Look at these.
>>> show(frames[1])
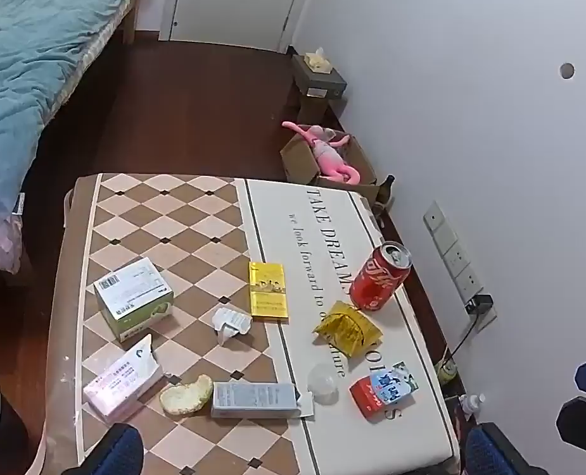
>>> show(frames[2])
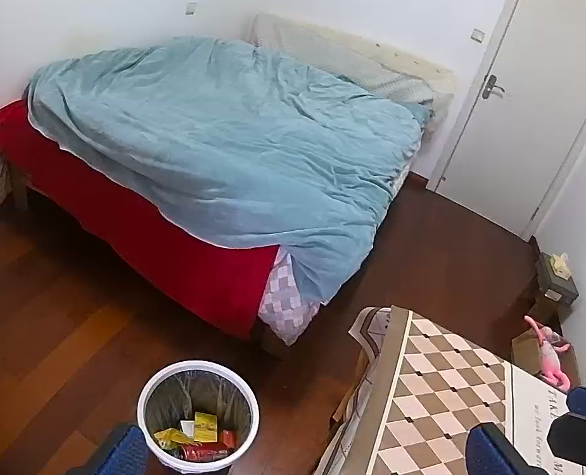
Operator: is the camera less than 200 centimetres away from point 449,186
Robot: No
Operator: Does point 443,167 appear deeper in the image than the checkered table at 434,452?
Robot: Yes
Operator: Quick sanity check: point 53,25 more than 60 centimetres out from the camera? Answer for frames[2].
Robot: Yes
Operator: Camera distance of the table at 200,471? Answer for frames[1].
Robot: 38 centimetres
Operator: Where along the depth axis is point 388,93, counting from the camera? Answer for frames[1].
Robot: 151 centimetres
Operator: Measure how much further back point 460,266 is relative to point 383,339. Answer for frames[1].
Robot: 50 centimetres
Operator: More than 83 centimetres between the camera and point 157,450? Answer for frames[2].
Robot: No
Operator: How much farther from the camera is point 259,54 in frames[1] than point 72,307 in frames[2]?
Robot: 143 centimetres
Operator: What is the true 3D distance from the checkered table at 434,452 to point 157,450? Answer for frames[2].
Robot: 51 centimetres
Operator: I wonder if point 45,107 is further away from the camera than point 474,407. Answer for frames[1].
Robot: No
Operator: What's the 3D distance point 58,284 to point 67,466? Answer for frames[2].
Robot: 69 centimetres
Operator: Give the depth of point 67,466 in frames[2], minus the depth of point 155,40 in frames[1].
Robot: -165 centimetres
